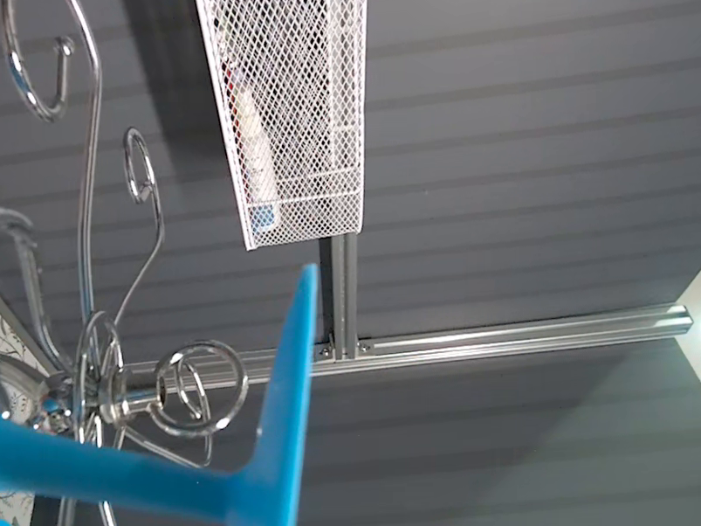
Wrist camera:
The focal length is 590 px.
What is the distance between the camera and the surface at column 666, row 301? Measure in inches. 37.5 inches.
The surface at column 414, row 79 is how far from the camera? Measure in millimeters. 583 millimeters.
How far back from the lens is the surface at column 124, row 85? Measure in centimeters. 52.9 centimeters.
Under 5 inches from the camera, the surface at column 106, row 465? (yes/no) Yes.
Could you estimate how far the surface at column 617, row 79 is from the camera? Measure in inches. 24.7 inches.
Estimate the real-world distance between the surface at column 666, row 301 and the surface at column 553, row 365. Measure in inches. 7.1 inches.
